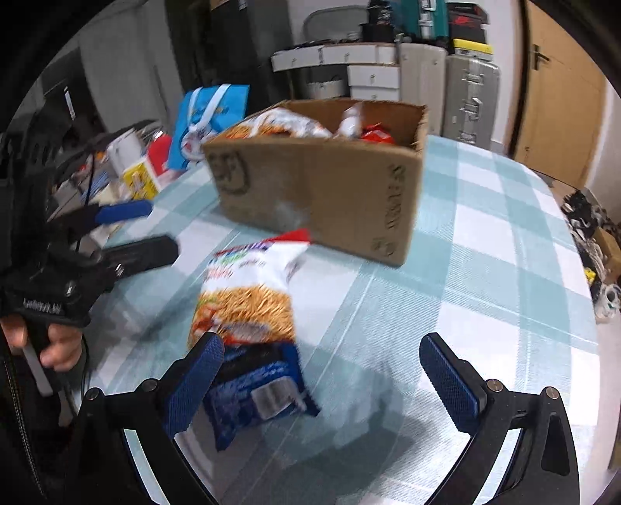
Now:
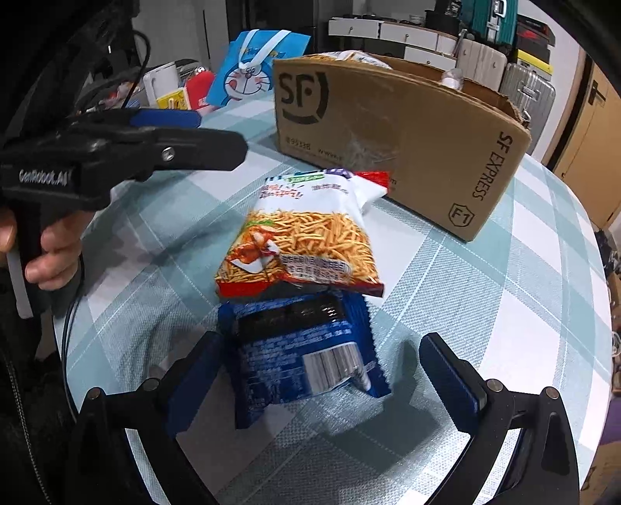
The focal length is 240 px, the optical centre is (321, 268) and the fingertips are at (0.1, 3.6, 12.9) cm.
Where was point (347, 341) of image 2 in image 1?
[281, 376]
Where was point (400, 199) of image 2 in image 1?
[332, 242]
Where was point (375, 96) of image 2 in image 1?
[282, 164]
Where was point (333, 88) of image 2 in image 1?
[250, 163]
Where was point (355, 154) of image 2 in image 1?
[283, 214]
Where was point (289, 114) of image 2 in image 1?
[225, 188]
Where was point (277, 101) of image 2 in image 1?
[213, 177]
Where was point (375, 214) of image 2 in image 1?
[310, 263]
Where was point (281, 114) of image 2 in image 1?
[220, 188]
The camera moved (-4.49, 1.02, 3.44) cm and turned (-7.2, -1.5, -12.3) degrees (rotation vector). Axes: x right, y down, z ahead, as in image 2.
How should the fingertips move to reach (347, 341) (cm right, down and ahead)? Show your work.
In image 1: (281, 376)
Lens distortion: too large to triangulate
Depth by eye ≈ 10.6 cm
Right of the camera ≈ 1.2 cm
Down from the camera ≈ 3.4 cm
From the fingertips = (right, down, depth) - fingertips = (1.2, 3.4, 10.6) - (0.1, 3.6, 12.9) = (1.1, -0.2, -2.3) cm
Between the fingers? yes
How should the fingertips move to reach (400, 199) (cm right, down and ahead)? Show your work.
In image 1: (332, 242)
Lens distortion: too large to triangulate
Depth by eye ≈ 19.0 cm
Right of the camera ≈ 6.7 cm
Down from the camera ≈ -5.9 cm
From the fingertips = (right, down, depth) - fingertips = (6.7, -5.9, 19.0) - (0.1, 3.6, 12.9) = (6.6, -9.5, 6.1) cm
Between the fingers? no
